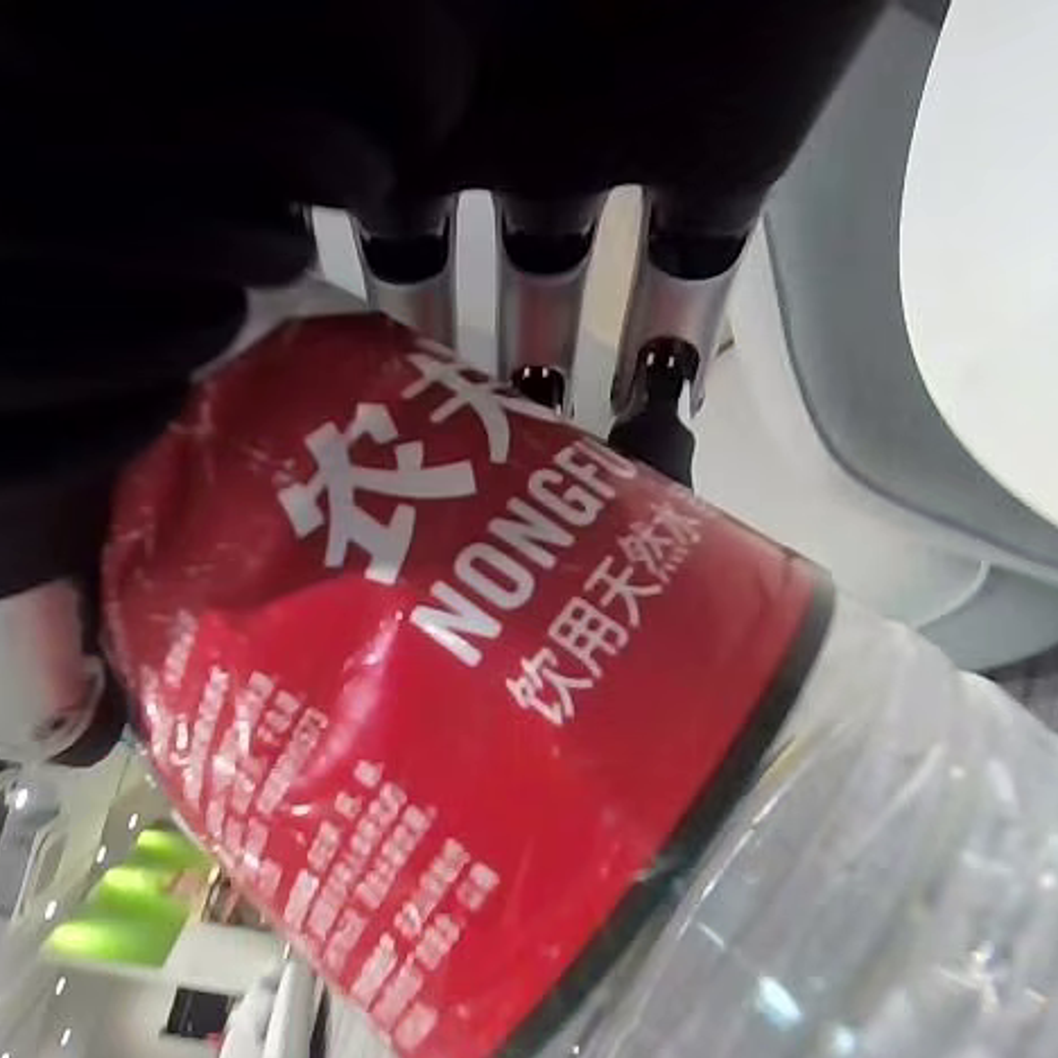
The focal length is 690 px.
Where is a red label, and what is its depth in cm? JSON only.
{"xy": [448, 656], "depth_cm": 7.2}
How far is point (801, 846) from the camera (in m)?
0.068
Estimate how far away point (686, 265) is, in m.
0.102
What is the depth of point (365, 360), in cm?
8.6
